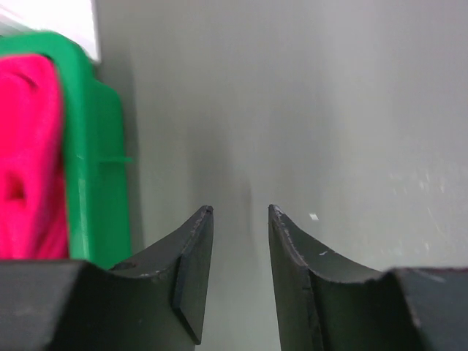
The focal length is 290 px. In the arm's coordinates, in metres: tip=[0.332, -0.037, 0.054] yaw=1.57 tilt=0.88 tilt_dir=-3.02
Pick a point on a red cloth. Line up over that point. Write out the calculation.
Red cloth: pixel (33, 219)
Going straight down, the gripper lands at: (248, 205)
Offset right in the picture ≈ -0.085 m
Offset up in the picture ≈ 0.001 m
Picture right, in the arm's axes = (cos(yaw), sin(yaw)) = (cos(1.57), sin(1.57)) = (0.001, 1.000)
Picture up, in the arm's axes = (-sin(yaw), cos(yaw)) = (-1.000, 0.001)
Move = offset right × picture right + offset up × picture up = -0.085 × (0.001, 1.000) + 0.001 × (-1.000, 0.001) = (-0.001, -0.085) m
Goal = tip + move = (0.332, -0.037) + (-0.001, -0.085) = (0.331, -0.122) m
Length of the move = √((-0.001)² + (-0.085)²) = 0.085 m
Already lined up (within 0.02 m)? 0.085 ≥ 0.02, so no
